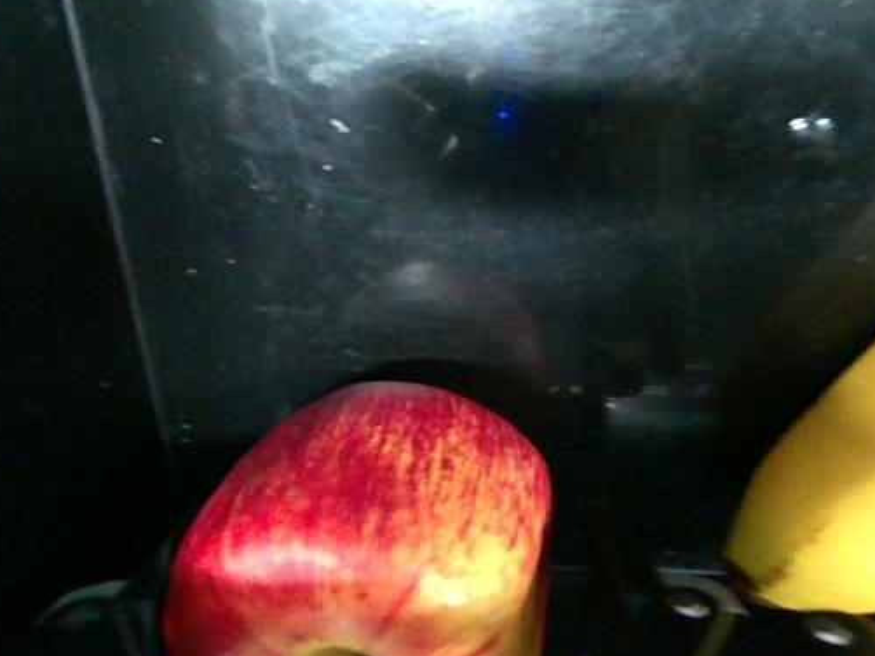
Query: Which horizontal direction in the image must a gripper holding the banana at (872, 512) go to deliver it to the apple at (368, 545), left or right?
Result: left
Query: If the banana at (872, 512) were nudged slightly to the right from the camera's view, would the banana at (872, 512) and the apple at (368, 545) end up closer together or further apart?
Result: further apart
